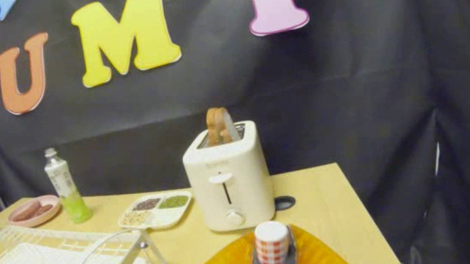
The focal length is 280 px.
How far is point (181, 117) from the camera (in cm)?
74.8
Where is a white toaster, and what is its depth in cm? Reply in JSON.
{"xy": [227, 166], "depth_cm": 41.3}
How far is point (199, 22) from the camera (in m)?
0.713
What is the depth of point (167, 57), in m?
0.724
